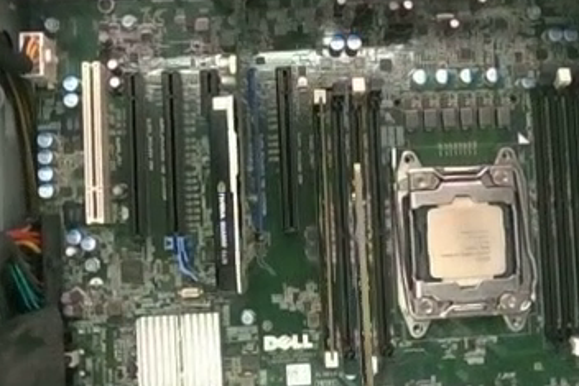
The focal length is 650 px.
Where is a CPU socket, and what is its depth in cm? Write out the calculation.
Pixel: (461, 222)
Edge pixels: (459, 166), (469, 315)
Size in the image = sqrt((469 - 459)^2 + (315 - 166)^2) = 149 px
Actual size ≈ 8.3 cm
Distance from the camera = focal length * actual size / size in the image = 650 * 8.3 / 149 = 36.2 cm
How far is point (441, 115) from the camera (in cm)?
36.5
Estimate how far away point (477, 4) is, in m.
0.371
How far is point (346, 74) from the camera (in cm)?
36.5
